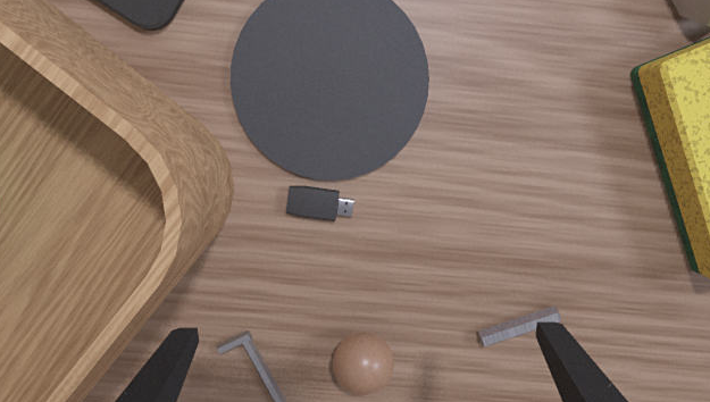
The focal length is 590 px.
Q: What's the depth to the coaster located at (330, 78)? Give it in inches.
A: about 10.1 in
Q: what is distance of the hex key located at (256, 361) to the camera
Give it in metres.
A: about 0.272 m
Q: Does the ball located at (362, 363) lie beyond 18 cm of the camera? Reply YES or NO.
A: YES
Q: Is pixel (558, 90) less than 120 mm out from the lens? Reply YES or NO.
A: NO
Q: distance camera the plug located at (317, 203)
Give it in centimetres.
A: about 26.2 cm
